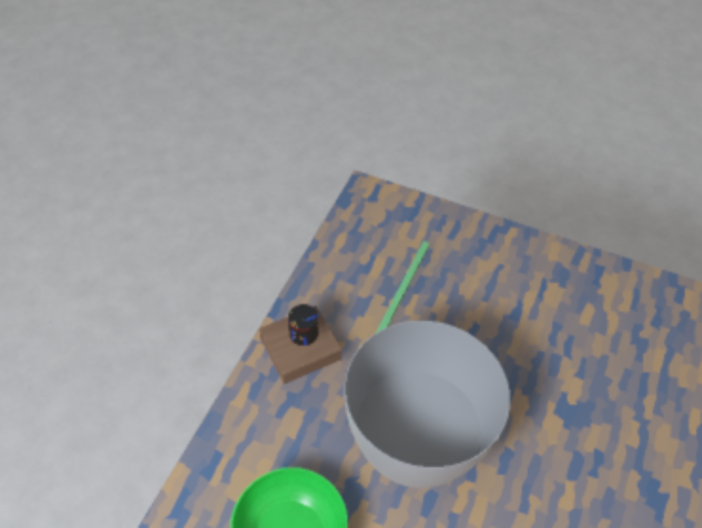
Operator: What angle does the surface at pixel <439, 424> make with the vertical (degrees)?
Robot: 90
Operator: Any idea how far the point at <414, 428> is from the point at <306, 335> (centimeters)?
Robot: 17.2
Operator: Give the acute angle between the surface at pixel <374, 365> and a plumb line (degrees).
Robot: 11
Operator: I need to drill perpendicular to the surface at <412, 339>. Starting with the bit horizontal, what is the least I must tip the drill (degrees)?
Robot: 7
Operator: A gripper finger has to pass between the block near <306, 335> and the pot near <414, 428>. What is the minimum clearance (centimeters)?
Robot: 5.2
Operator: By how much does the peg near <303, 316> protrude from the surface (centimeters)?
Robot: 3.8
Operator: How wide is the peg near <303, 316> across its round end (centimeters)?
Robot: 3.7
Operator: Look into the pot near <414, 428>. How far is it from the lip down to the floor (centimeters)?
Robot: 9.1
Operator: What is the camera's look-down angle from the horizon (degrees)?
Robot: 52
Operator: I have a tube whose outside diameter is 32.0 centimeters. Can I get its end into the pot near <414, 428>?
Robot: no
